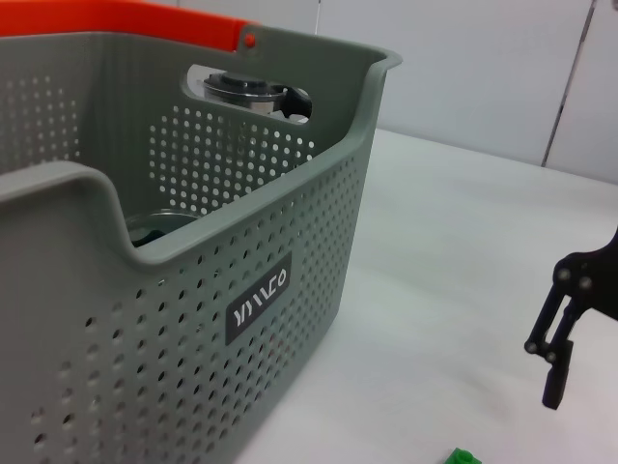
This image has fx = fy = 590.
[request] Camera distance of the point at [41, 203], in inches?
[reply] I'd estimate 5.6 inches.
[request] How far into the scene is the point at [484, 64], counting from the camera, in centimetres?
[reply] It's about 83.9 centimetres away.
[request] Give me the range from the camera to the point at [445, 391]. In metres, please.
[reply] About 0.379 metres from the camera.
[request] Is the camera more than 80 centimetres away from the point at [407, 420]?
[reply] No.
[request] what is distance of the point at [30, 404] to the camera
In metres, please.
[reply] 0.165 metres, roughly.
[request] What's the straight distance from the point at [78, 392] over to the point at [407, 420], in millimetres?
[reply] It comes to 224 millimetres.
